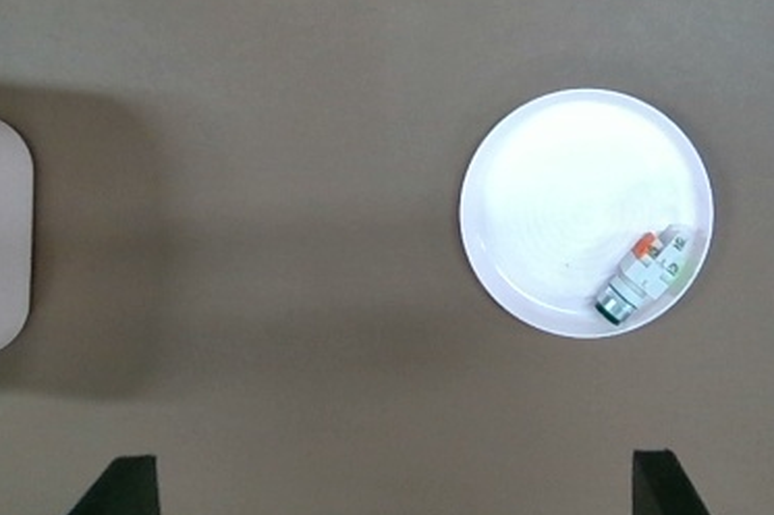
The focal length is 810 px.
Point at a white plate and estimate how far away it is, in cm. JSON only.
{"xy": [584, 171], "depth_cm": 60.2}
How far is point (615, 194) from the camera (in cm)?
60.1
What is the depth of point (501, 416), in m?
0.63
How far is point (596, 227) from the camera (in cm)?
60.5
